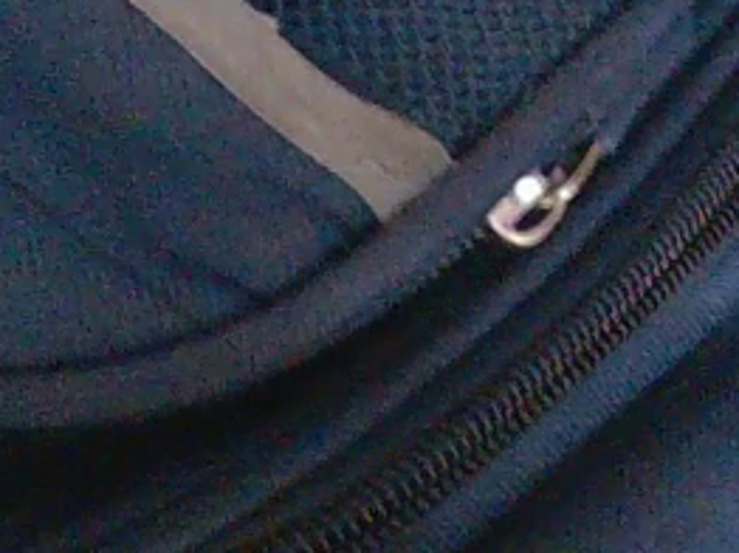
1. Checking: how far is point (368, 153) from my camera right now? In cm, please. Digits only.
11.2
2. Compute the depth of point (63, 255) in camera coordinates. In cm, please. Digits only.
10.7
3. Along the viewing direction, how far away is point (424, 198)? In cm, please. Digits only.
11.2
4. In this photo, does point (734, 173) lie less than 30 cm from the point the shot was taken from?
Yes.
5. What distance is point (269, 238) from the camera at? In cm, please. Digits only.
11.0
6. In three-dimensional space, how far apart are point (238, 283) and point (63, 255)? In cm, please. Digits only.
1.7
